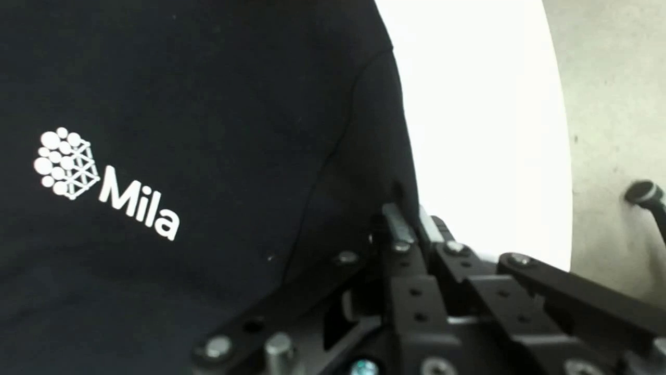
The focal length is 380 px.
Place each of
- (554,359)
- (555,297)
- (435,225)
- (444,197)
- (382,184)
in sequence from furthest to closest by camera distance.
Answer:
(444,197), (382,184), (435,225), (555,297), (554,359)

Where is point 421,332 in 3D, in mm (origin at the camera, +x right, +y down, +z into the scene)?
(20, 32, 85)

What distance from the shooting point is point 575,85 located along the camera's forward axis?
1.059 m

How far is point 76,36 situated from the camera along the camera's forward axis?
0.672 feet

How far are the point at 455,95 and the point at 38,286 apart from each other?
0.835 feet

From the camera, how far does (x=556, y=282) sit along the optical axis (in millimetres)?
111

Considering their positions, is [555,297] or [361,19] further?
[361,19]

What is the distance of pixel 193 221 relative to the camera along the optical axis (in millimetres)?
214

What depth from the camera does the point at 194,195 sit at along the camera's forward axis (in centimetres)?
21.3

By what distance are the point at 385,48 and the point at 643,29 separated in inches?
48.38

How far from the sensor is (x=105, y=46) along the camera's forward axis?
206 mm

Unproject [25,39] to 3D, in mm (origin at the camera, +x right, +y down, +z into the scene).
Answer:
(-162, -79, 201)

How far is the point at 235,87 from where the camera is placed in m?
0.207

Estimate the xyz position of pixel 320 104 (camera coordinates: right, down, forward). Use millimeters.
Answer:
(-7, -44, 200)

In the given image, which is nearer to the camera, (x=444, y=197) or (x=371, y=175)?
(x=371, y=175)

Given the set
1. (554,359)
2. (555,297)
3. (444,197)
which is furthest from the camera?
(444,197)

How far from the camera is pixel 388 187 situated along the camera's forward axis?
178 millimetres

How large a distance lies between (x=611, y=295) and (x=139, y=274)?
0.713ft

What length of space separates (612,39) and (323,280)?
1273 millimetres

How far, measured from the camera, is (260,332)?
91 mm

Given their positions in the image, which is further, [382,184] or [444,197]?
[444,197]

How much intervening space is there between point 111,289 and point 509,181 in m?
0.230

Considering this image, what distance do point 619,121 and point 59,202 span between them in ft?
4.260
